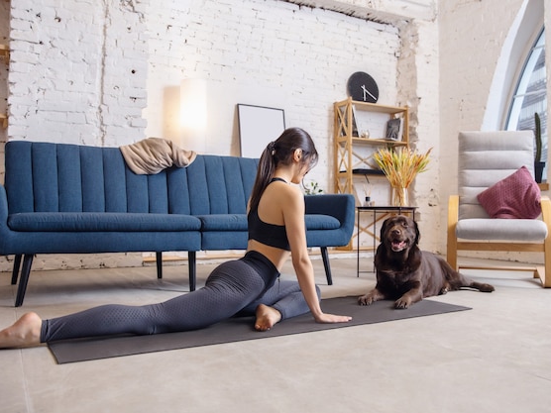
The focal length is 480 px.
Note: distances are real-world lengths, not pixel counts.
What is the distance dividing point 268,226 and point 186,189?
1.82 m

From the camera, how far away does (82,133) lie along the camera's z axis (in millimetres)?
4156

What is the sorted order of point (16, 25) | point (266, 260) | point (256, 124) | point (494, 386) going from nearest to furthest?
1. point (494, 386)
2. point (266, 260)
3. point (16, 25)
4. point (256, 124)

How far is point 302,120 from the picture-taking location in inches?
218

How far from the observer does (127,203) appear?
3362 millimetres

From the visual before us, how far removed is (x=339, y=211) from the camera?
11.1 feet

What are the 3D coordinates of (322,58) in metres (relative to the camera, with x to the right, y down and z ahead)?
(0.57, -1.77, 5.73)

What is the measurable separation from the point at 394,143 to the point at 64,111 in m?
3.69

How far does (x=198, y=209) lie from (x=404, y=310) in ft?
5.95

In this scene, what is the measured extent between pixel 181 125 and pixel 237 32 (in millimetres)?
1361

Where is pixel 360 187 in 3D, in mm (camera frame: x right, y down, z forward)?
(1040, -231, 5846)

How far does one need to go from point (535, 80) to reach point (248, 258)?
4.96m

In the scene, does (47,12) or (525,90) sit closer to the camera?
(47,12)

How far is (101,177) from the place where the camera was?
3.31m

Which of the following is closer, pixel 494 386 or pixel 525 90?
pixel 494 386

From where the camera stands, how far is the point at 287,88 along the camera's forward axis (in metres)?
5.48

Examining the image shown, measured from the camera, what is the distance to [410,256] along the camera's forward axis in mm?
2540

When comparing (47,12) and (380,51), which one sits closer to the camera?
(47,12)

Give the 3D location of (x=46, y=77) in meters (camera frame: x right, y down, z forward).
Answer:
(-1.94, -1.09, 4.03)

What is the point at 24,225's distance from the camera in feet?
8.06

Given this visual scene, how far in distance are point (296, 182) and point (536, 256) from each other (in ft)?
12.8

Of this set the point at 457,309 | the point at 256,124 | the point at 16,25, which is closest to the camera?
the point at 457,309

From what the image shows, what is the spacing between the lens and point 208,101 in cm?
499
